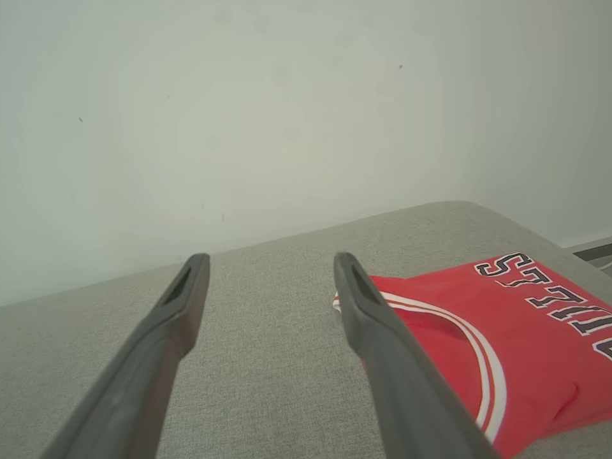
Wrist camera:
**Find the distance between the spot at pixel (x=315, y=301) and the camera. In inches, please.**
Approx. 13.3 in.

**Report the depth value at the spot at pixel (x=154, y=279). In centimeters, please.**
Approx. 43.9 cm.

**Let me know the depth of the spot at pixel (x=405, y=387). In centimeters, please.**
Approx. 6.9 cm.

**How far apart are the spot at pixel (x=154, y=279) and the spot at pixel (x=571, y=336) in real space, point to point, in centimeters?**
Approx. 46.1 cm.

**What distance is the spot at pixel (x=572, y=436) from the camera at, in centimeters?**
Approx. 20.5 cm.

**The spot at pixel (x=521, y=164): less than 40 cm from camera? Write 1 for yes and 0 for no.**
0

